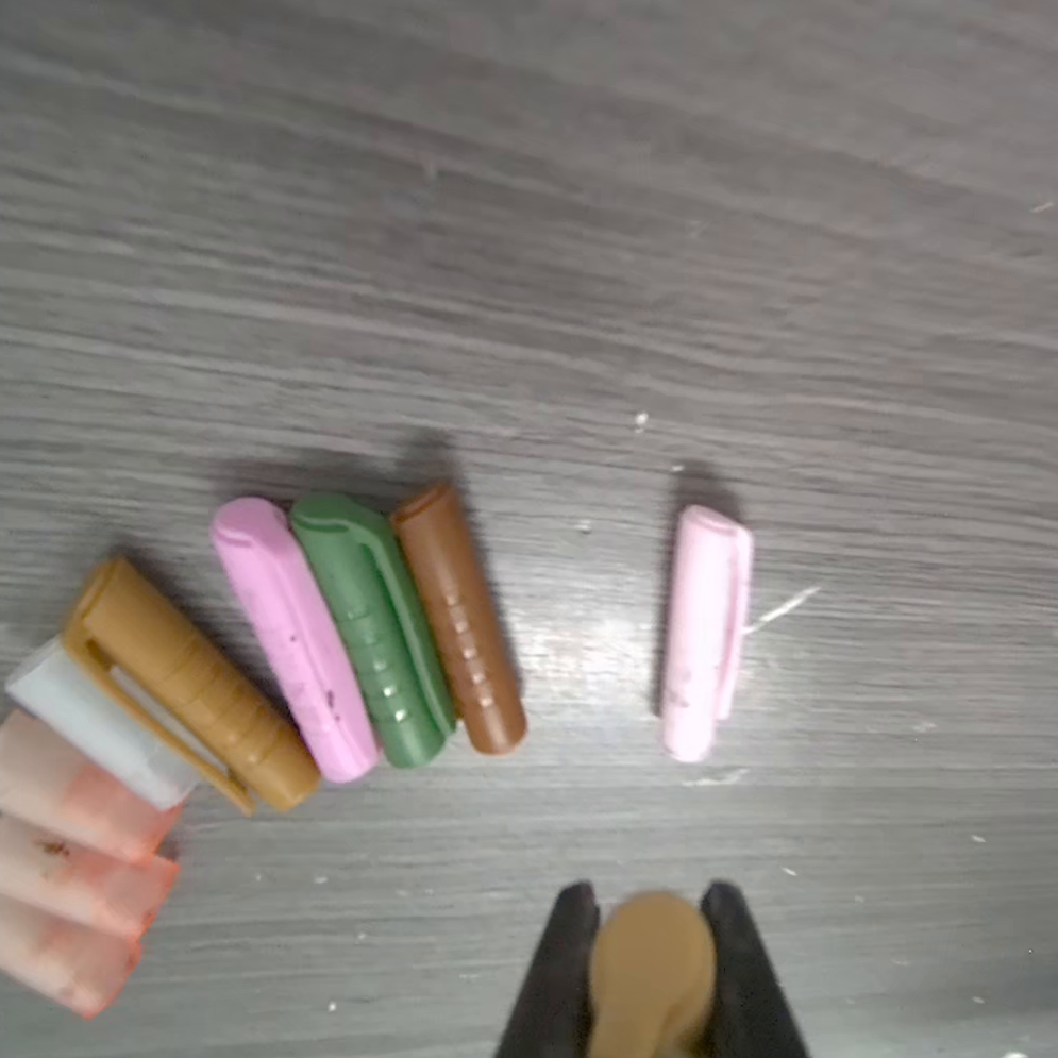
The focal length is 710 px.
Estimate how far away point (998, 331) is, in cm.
15.0
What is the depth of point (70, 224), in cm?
11.2
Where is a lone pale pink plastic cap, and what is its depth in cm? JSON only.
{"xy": [706, 634], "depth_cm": 15.6}
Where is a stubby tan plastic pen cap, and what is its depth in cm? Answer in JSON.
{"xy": [644, 977], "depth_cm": 7.3}
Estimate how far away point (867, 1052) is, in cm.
25.8
